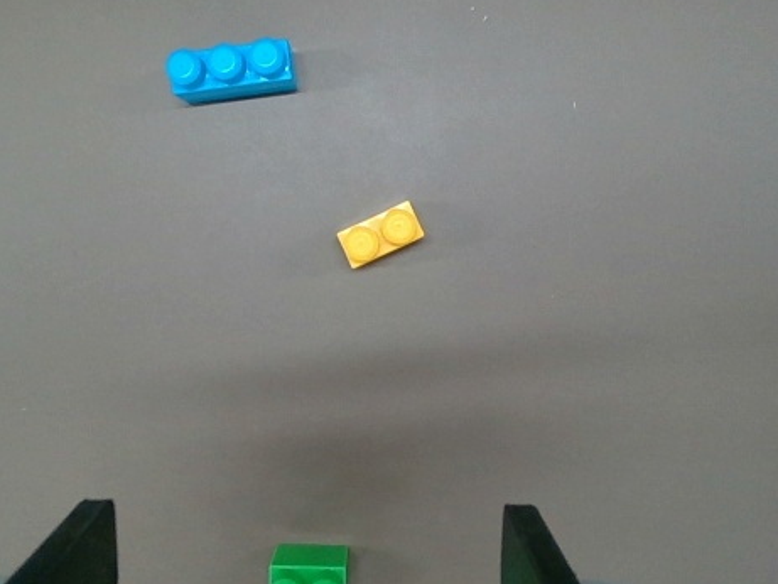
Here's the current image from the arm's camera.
Do you need to move left to be aligned with the blue brick at (226, 71)?
A) No B) Yes
B)
If the end effector should aim straight at the green brick at (309, 573), what in-plane move is needed?
A) left 2.7 centimeters, then up 21.5 centimeters B) right 2.7 centimeters, then down 21.5 centimeters C) right 2.7 centimeters, then up 21.5 centimeters D) left 2.7 centimeters, then down 21.5 centimeters
D)
Determine whether the small yellow-orange plastic block is within 20 centimeters of the end-effector fingertips.
A) No B) Yes
A)
